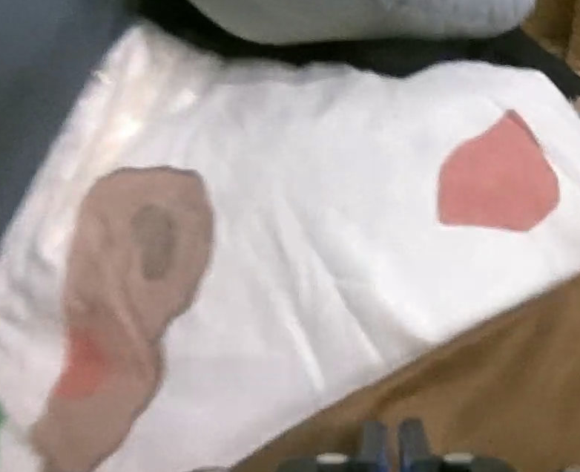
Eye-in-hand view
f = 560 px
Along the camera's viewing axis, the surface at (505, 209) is 22.8cm out.
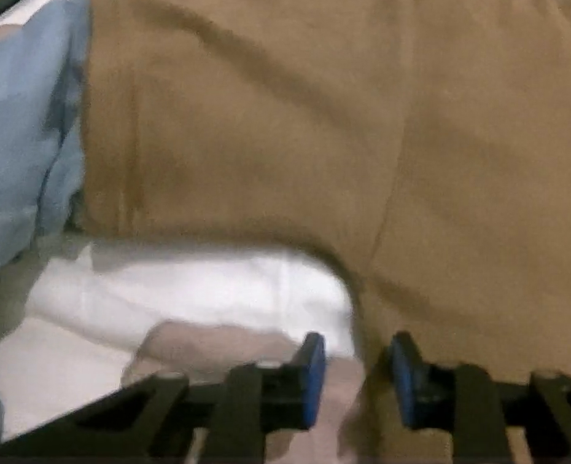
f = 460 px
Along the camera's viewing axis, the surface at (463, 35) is 24.4cm out.
